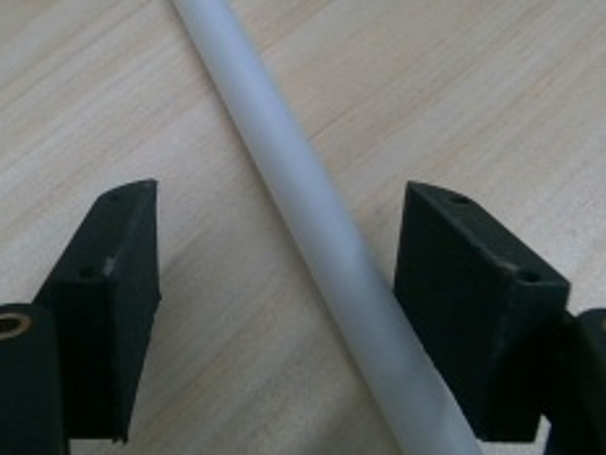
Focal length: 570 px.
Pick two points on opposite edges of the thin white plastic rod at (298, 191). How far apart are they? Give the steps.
Actual span ≈ 1.2 cm
Opposite edges: (276, 203), (327, 177)
Apparent span = √((327 - 276)² + (203 - 177)²) = 57 px
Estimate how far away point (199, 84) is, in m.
0.133
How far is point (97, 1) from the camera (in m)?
0.144
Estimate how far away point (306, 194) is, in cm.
11.6
